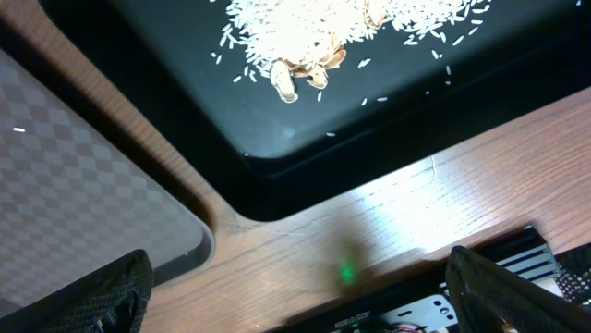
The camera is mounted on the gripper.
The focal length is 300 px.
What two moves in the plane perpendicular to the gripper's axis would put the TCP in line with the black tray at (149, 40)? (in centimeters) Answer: left: 8.7 centimeters, up: 6.5 centimeters
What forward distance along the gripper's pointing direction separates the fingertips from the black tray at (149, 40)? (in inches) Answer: 4.8 inches
